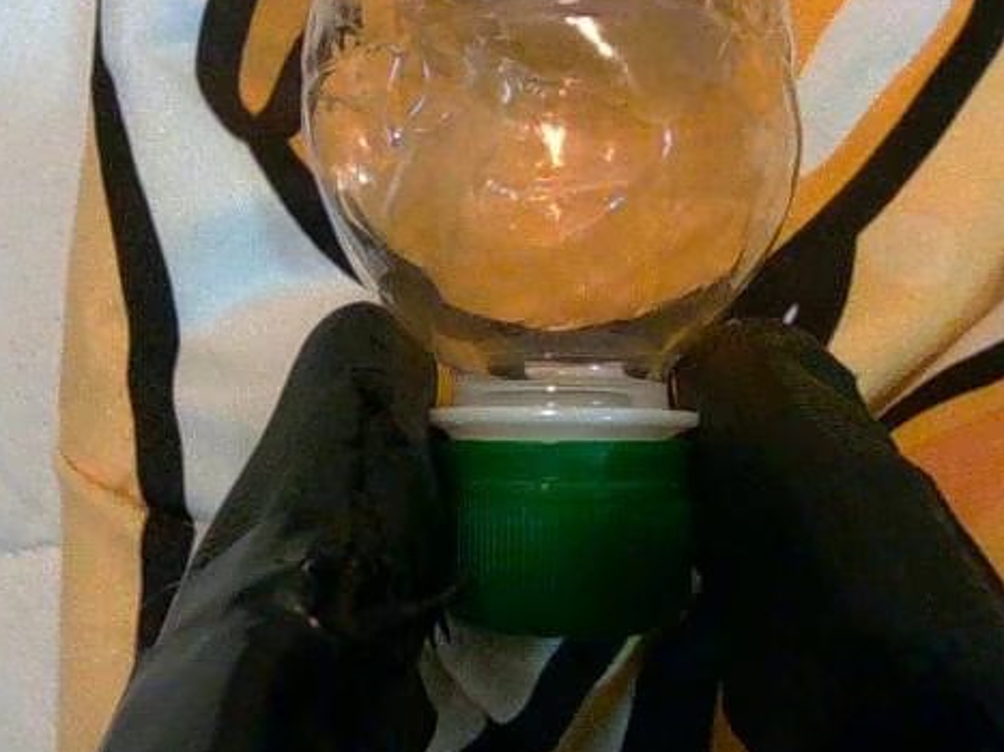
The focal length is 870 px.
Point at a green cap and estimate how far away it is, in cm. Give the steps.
Location: (572, 529)
Edge pixels: (457, 538), (689, 536)
Size in the image = √((689 − 457)² + (538 − 536)²) = 232 px
Physical size ≈ 2.2 cm
Depth = focal length × physical size / size in the image = 870 × 2.2 / 232 = 8.3 cm
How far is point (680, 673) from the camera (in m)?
0.085
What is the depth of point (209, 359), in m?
0.105
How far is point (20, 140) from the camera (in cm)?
13.1
